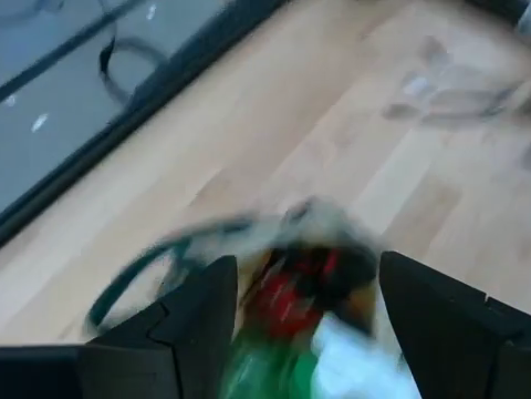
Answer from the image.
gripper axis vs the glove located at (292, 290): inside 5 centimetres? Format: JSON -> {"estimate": false}
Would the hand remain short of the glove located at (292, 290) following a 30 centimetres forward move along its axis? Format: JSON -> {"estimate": false}
